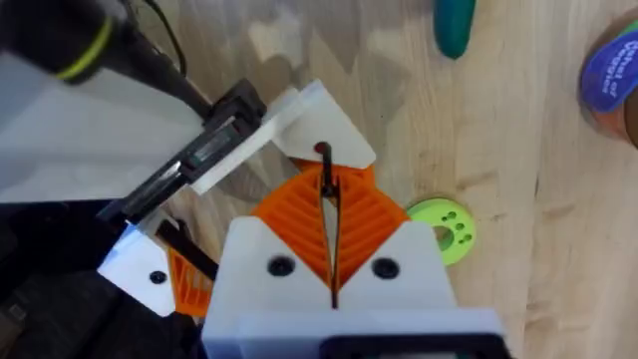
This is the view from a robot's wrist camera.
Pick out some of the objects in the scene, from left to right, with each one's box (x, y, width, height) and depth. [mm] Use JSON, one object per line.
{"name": "black clamp", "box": [100, 80, 166, 143], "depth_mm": 179}
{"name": "lime green disc", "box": [407, 198, 69, 67], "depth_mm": 411}
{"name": "teal plastic object", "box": [434, 0, 42, 59], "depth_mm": 308}

